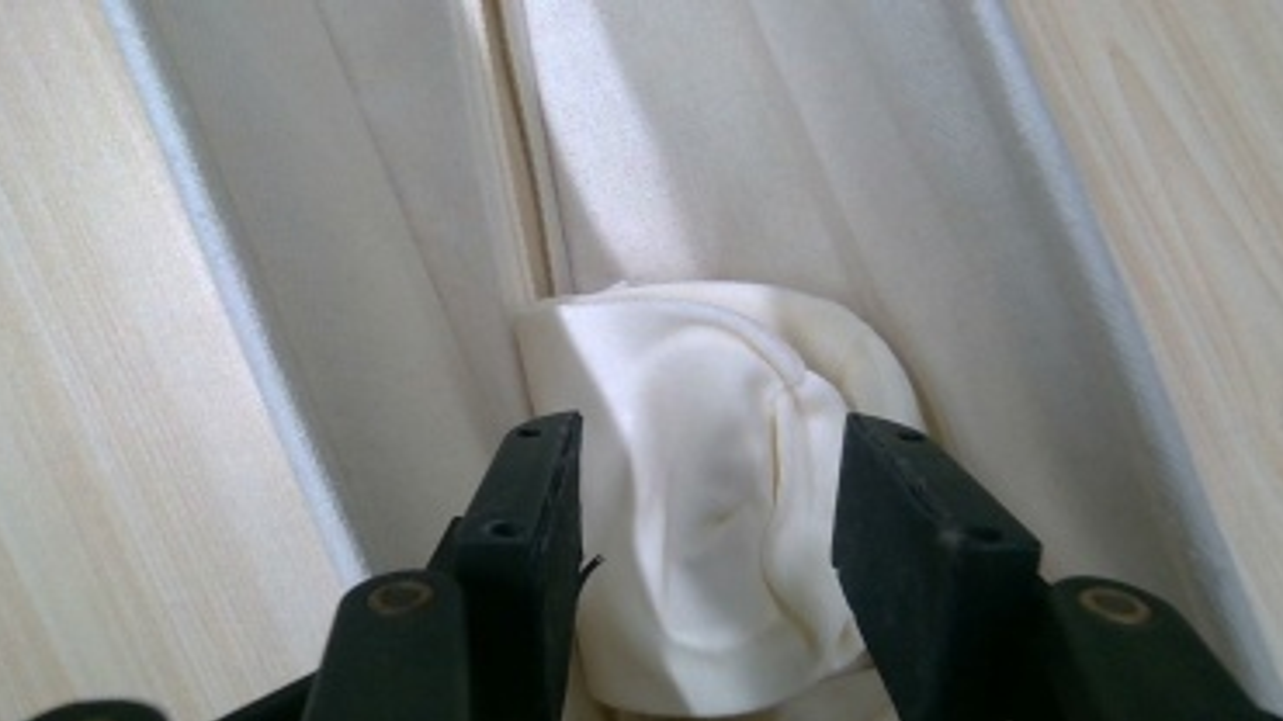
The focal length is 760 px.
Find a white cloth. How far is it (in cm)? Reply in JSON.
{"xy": [712, 372], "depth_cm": 14.6}
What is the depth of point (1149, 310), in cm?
19.0
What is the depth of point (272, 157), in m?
0.118
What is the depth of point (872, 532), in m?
0.089
